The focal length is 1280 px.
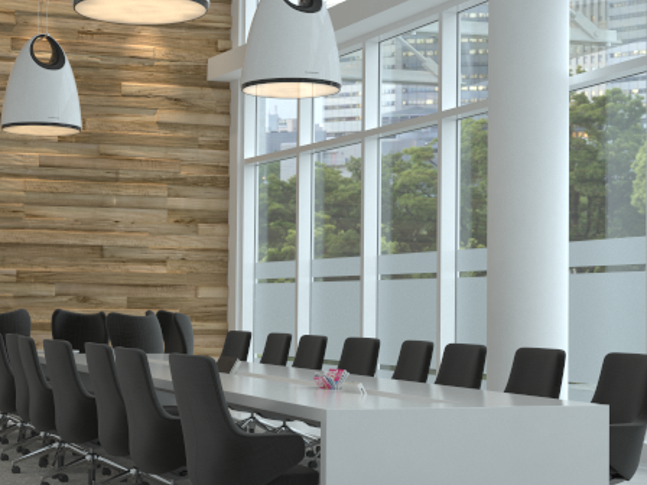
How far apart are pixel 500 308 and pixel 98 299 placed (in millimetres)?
7441

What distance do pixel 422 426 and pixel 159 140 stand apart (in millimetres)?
11741

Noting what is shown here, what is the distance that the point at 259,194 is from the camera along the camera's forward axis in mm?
17247

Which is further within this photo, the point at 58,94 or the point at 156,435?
the point at 58,94

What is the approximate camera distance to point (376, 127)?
14.3 metres

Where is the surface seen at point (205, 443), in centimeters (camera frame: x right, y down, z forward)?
(-54, 92, 582)

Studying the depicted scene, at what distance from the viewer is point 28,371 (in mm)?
8688

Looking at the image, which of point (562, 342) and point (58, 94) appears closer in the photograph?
point (562, 342)

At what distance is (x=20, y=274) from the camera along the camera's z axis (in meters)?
16.3

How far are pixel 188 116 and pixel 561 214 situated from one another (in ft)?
25.2

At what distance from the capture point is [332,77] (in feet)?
36.1

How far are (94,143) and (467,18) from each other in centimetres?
585

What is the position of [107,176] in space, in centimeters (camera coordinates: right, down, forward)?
(-287, -88, 1688)

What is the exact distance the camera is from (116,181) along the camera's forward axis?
55.5 ft

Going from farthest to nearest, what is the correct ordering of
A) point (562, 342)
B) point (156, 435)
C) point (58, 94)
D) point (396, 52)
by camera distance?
1. point (396, 52)
2. point (58, 94)
3. point (562, 342)
4. point (156, 435)

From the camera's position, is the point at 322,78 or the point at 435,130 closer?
the point at 322,78

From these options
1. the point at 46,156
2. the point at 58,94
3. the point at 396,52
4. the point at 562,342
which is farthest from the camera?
the point at 46,156

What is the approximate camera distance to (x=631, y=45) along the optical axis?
10.8 metres

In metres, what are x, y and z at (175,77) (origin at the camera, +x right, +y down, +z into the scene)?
(-2.01, -2.24, 17.32)

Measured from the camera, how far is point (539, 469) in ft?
20.3

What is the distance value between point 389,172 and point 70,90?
363 centimetres

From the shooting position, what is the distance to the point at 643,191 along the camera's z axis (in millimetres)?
10615

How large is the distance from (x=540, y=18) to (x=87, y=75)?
25.6 feet
